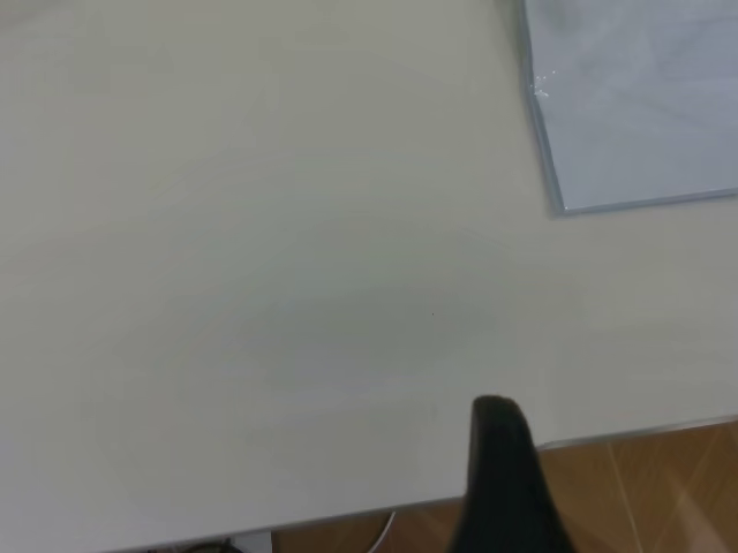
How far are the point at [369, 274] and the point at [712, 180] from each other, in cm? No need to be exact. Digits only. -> 28
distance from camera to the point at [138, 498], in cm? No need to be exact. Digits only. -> 46
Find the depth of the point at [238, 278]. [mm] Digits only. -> 523
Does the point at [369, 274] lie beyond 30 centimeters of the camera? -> Yes.
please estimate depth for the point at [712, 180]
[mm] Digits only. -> 552
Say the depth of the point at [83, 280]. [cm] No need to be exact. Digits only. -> 52
